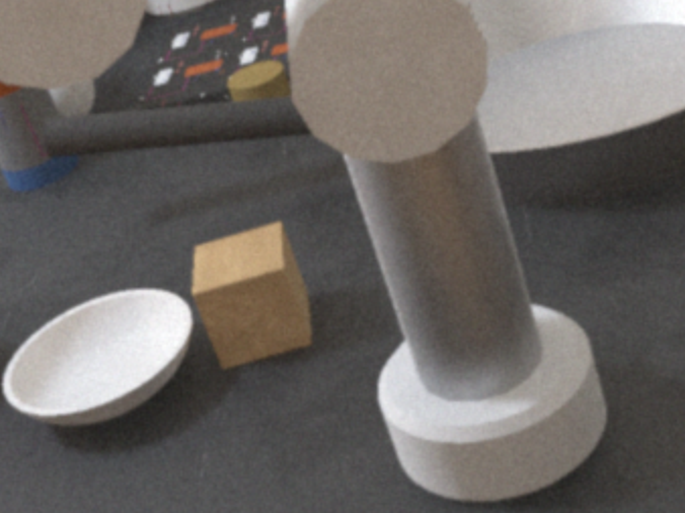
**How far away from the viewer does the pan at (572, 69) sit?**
75.2 centimeters

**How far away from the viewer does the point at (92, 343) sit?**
64.4 centimeters

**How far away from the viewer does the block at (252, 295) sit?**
58.9 centimeters

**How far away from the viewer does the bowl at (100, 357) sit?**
63.9 centimeters

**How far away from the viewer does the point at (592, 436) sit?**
48.8 centimeters

